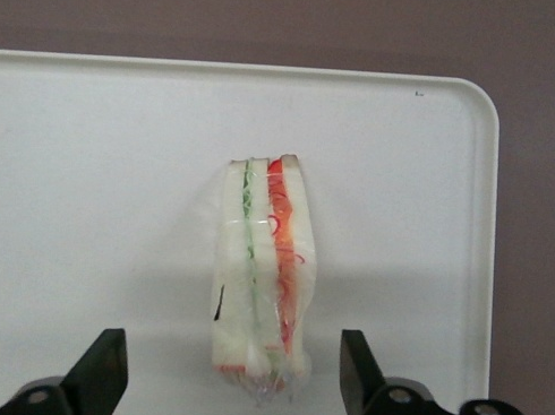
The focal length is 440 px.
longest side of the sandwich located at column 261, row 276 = 13.5 centimetres
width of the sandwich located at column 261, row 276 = 5.6 centimetres
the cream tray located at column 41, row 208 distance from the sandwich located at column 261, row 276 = 15.6 centimetres
